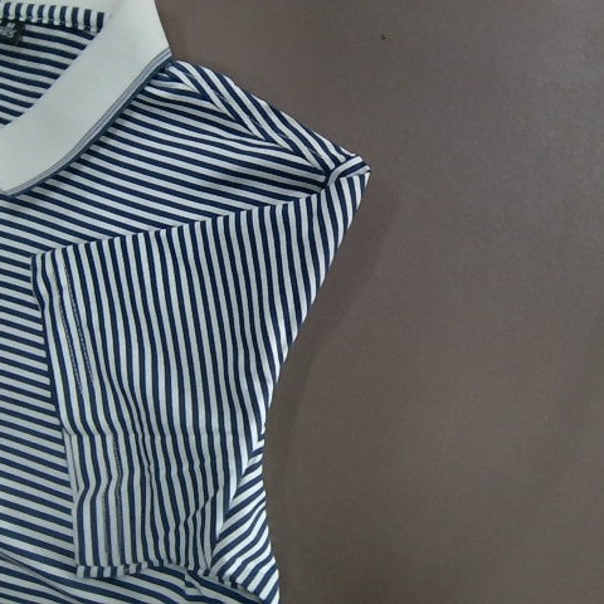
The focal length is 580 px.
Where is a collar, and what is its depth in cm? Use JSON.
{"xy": [28, 150], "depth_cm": 30.9}
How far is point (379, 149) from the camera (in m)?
0.304
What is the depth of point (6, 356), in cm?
30.1
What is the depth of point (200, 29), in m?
0.318
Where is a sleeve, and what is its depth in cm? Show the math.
Position in the image: (173, 324)
Endpoints: (35, 297), (285, 355)
Apparent size = √((285 − 35)² + (355 − 297)²) = 257 px
Actual size ≈ 13.5 cm
Distance from the camera = focal length × actual size ÷ apparent size = 580 × 13.5 ÷ 257 = 30.5 cm
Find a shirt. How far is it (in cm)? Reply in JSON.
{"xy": [142, 220], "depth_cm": 30.7}
